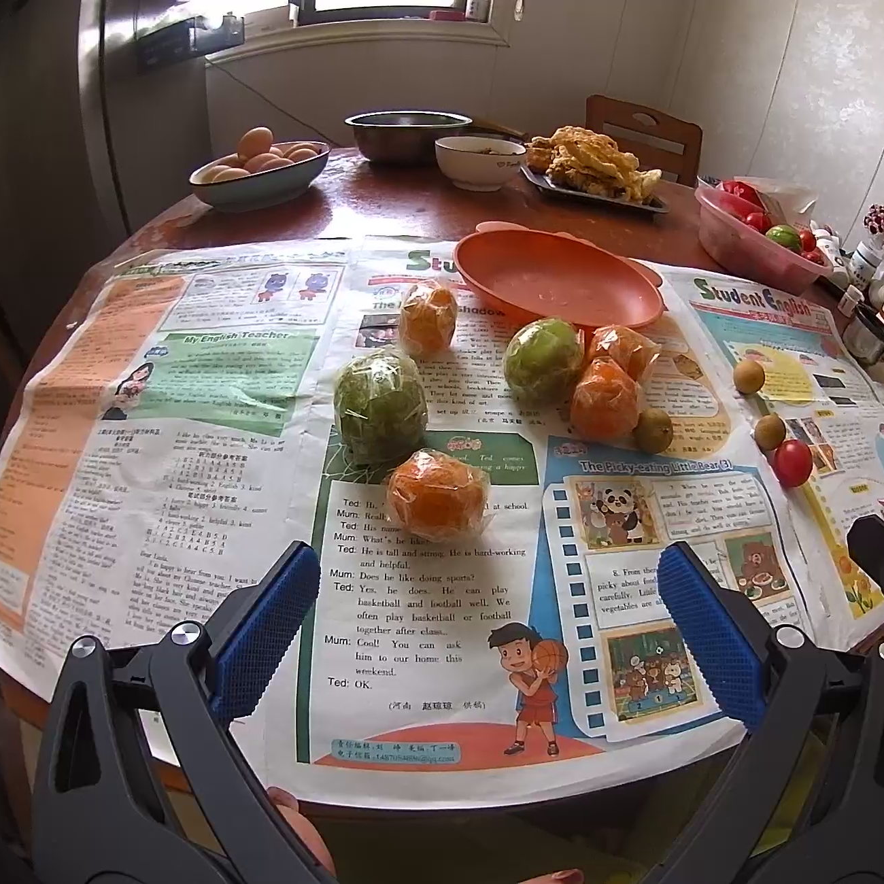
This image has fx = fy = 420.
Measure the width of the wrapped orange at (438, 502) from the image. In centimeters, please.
In reality, the wrapped orange at (438, 502) is 3.9 centimeters wide.
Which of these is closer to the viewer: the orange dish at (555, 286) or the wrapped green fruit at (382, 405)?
Of the orange dish at (555, 286) and the wrapped green fruit at (382, 405), the lower depth value goes to the wrapped green fruit.
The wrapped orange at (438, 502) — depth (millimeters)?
In camera coordinates, the wrapped orange at (438, 502) has a depth of 151 millimeters.
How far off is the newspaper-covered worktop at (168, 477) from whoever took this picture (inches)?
The newspaper-covered worktop at (168, 477) is at a depth of 6.7 inches.
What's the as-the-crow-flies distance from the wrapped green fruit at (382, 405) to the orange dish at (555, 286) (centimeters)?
In the real scene, the wrapped green fruit at (382, 405) and the orange dish at (555, 286) are separated by 20.1 centimeters, point to point.
